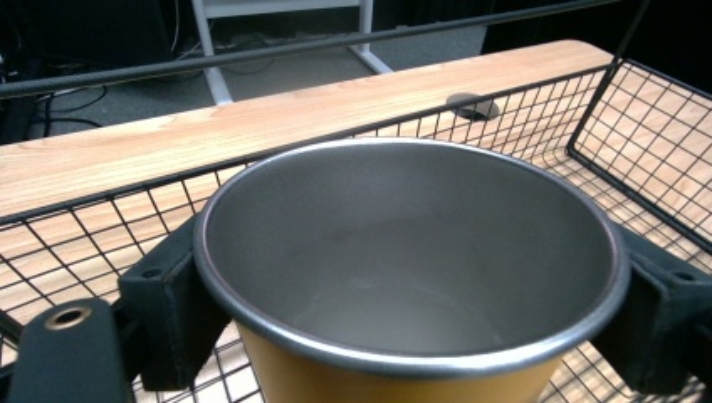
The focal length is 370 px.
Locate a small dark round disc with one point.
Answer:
(471,104)

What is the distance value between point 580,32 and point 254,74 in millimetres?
1272

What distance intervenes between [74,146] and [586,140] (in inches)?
15.99

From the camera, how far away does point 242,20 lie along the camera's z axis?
1.847m

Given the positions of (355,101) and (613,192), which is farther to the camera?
(355,101)

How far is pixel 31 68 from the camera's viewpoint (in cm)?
137.1

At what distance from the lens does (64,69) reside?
5.064 ft

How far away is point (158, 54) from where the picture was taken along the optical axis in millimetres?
1308

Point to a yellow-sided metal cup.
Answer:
(412, 277)

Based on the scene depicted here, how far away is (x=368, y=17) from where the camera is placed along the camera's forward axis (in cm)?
168.8

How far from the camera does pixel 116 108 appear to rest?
4.585 ft

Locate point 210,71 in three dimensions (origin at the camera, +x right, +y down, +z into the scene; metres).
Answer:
(-0.634, -0.570, 1.583)

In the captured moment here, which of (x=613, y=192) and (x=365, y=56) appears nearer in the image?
(x=613, y=192)

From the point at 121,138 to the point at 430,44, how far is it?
1990 mm

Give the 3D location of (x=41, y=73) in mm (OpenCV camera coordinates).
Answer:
(-1235, -506, 1418)

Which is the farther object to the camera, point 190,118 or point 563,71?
point 563,71

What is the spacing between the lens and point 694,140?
328 millimetres

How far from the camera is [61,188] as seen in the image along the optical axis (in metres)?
0.234

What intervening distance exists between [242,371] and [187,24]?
186.9 centimetres
